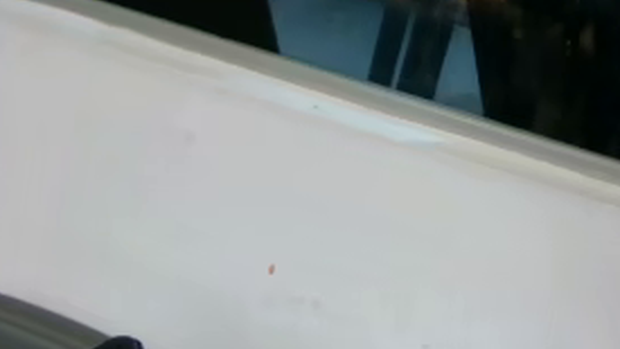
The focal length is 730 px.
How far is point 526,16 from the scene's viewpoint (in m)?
0.63

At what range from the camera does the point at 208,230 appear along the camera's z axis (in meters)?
0.78

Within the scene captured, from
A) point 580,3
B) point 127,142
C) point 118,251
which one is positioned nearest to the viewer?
point 580,3

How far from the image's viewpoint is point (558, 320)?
694mm

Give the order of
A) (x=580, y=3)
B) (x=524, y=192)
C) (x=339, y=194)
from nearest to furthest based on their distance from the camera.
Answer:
(x=580, y=3) < (x=524, y=192) < (x=339, y=194)

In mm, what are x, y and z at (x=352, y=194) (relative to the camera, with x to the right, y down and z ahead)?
(43, 19, 713)

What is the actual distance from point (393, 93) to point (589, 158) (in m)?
0.20

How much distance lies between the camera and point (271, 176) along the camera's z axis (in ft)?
2.40

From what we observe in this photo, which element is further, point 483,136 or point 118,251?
point 118,251

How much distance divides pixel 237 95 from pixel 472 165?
0.23 meters

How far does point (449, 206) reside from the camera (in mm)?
684

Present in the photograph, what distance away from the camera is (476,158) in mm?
657

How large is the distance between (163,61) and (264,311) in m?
0.28

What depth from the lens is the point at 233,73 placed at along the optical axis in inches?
27.61

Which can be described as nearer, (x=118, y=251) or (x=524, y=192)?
(x=524, y=192)

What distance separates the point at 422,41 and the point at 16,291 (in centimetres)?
53.2

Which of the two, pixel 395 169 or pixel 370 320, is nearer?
pixel 395 169

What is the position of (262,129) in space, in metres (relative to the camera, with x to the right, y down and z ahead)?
(-0.042, -0.044, 0.714)

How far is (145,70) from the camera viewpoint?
0.73 m

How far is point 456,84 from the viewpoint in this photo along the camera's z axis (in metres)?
0.68

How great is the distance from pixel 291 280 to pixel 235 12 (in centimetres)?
27.6

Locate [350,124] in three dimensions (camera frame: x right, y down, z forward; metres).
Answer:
(0.039, -0.046, 0.684)

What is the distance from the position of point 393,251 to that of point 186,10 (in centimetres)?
30.8
